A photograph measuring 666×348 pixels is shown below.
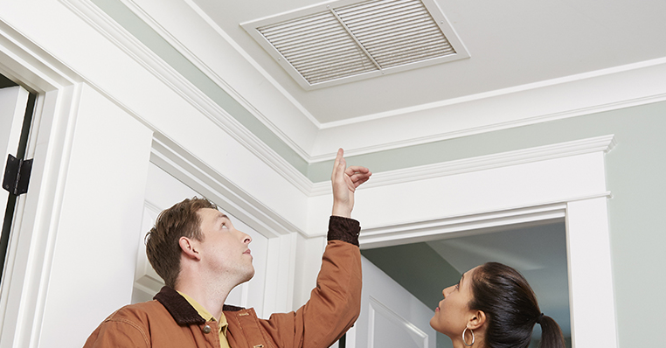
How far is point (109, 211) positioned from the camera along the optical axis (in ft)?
6.13

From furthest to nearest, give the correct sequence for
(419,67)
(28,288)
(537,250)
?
(537,250)
(419,67)
(28,288)

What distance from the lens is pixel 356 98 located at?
108 inches

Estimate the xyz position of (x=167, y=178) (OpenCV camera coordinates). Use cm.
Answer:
(-54, 2, 229)

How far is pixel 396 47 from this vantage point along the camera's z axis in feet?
7.90

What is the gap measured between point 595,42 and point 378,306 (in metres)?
1.39

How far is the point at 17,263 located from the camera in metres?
1.69

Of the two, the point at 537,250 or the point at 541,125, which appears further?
the point at 537,250

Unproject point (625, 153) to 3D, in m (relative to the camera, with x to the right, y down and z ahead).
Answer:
(1.01, -0.07, 2.42)

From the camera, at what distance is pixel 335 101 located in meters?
2.77

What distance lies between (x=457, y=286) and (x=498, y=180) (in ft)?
1.97

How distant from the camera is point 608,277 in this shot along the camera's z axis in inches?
89.2

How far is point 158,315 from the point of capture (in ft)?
5.41

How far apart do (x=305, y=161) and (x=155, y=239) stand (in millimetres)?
1139

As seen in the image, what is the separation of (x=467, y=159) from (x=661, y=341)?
0.91 meters

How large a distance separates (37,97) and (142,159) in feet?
1.06

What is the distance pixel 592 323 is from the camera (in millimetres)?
2238

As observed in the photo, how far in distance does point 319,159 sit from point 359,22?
820 mm

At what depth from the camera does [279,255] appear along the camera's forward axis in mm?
2765

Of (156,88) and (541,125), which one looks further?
(541,125)

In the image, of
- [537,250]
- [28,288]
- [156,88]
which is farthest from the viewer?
[537,250]

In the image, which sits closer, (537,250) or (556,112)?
(556,112)

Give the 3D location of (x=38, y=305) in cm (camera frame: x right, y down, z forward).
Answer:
(-68, 30, 163)
